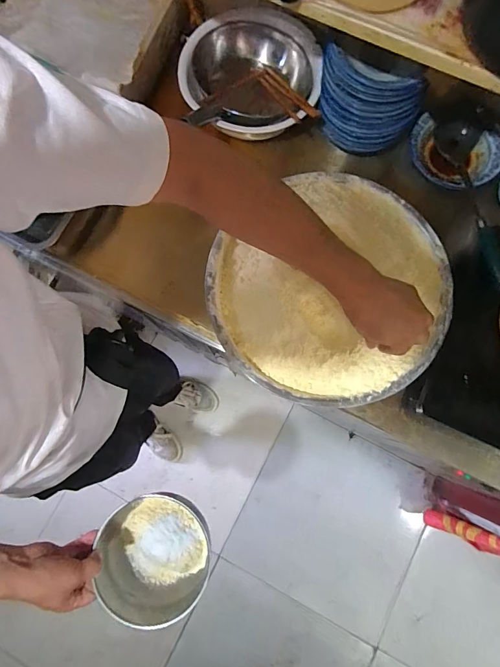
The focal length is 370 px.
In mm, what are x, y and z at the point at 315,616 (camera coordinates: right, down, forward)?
(230, 997, 1295)

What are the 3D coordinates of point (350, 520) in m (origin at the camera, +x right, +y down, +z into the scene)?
(0.377, 0.699, 1.373)

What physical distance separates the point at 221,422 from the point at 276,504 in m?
0.366

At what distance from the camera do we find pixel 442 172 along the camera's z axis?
0.688m

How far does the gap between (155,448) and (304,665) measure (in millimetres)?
899

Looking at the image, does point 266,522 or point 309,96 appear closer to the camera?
point 309,96

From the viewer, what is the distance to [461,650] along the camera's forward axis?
1.259 m

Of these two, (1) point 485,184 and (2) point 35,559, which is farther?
(1) point 485,184

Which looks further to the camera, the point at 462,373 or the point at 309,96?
the point at 309,96

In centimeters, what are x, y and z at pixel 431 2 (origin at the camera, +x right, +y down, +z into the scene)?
(22.2, -40.6, 45.0)

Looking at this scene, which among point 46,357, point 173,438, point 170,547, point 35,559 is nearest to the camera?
point 46,357

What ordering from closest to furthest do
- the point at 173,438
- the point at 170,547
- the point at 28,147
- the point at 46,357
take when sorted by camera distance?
the point at 28,147, the point at 46,357, the point at 170,547, the point at 173,438

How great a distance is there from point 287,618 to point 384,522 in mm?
485

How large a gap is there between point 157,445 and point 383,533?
2.922 ft

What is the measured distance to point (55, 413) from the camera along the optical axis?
435 mm

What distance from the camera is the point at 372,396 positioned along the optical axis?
1.737 ft

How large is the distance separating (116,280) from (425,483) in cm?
131.7

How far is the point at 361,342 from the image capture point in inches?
20.19

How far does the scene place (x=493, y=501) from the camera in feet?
3.358

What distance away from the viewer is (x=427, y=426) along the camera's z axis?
2.052 ft

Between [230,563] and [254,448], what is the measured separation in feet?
1.334

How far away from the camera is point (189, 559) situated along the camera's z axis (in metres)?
0.544

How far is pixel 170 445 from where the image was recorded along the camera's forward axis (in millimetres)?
1353
